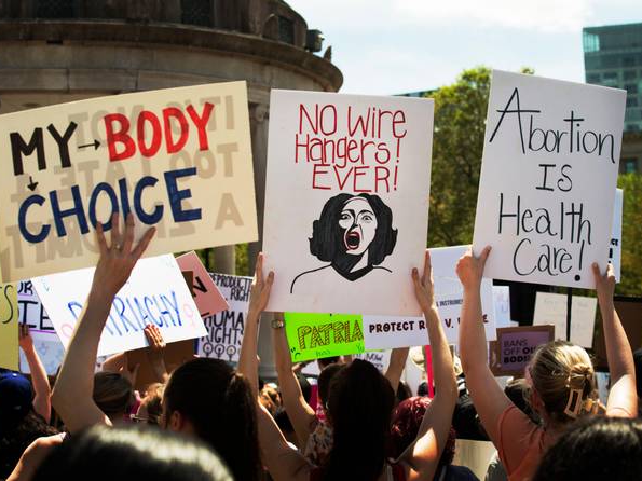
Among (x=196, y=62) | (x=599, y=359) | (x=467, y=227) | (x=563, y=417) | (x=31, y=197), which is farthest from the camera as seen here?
(x=467, y=227)

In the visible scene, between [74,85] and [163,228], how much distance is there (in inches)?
735

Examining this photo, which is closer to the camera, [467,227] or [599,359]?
[599,359]

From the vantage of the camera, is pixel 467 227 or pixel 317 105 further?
pixel 467 227

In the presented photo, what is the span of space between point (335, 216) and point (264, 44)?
1965cm

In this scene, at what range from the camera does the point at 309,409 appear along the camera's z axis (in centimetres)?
506

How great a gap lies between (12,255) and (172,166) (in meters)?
0.89

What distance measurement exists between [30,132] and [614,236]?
21.5 feet

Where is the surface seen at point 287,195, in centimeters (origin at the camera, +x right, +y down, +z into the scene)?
(-17, -22, 549)

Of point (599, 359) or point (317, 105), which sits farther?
point (599, 359)

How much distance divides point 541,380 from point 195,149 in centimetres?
221

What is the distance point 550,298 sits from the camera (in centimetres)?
1586

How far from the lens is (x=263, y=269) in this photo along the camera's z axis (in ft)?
17.6

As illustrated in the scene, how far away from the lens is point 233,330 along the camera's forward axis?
453 inches

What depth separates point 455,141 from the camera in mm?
52585

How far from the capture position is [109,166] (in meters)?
5.42

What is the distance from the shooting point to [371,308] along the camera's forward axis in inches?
214

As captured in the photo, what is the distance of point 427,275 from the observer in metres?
5.46

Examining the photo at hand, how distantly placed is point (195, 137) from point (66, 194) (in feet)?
2.31

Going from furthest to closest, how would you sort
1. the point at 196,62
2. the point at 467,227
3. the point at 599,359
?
the point at 467,227 → the point at 196,62 → the point at 599,359

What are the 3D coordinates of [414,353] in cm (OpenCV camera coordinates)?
(99, 120, 1161)

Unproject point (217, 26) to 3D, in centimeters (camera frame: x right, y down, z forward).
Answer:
(-235, -486, 2485)

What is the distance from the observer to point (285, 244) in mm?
5449
